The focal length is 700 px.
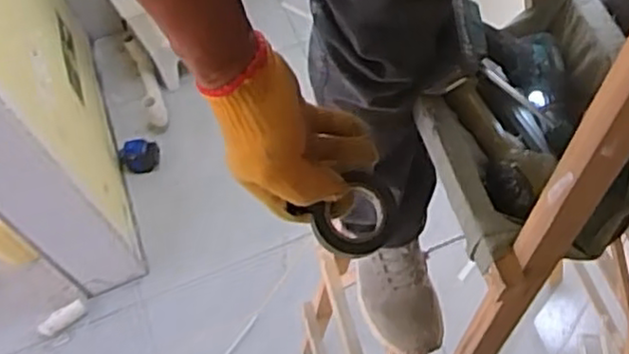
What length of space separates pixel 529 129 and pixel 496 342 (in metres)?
0.25

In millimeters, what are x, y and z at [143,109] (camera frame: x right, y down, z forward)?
(-517, -216, 2271)

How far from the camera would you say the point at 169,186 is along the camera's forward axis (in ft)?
7.03

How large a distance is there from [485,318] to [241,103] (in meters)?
0.40

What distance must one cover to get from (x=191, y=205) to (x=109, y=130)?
0.35 m

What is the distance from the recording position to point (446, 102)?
78.3 cm

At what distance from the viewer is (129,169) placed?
7.011 feet

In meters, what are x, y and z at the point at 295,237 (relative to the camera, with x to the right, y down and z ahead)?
(-0.042, 0.165, 1.994)

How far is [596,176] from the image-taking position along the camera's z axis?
1.728 feet

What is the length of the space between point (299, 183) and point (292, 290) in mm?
1464

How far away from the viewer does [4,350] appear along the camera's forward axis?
1.79 meters

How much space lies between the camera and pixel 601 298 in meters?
1.48

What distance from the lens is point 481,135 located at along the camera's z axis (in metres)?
0.77

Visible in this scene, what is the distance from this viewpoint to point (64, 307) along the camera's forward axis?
1881 millimetres

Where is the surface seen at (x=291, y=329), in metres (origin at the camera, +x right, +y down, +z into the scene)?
(-0.047, 0.393, 1.883)

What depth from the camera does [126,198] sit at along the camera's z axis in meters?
2.02

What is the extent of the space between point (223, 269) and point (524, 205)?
138.2 centimetres
